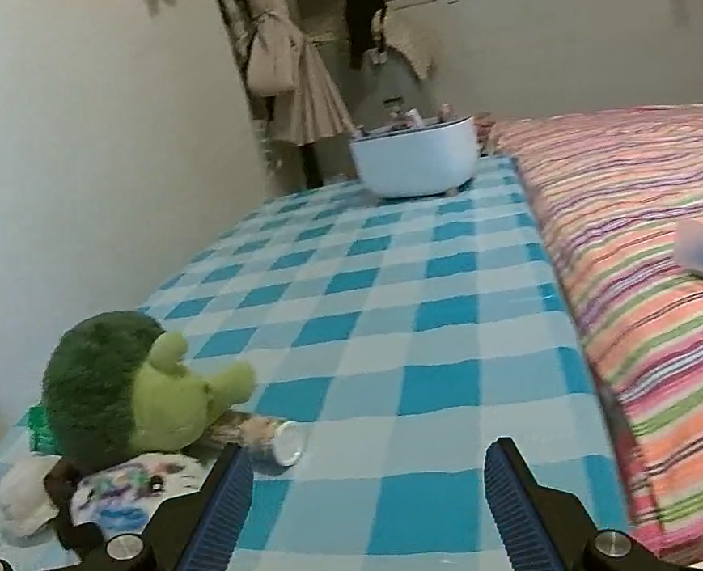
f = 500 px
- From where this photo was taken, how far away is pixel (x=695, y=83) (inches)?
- 84.8 in
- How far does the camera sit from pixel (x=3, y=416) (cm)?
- 60.5 cm
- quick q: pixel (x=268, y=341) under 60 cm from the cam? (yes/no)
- yes
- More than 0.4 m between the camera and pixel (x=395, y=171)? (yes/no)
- yes
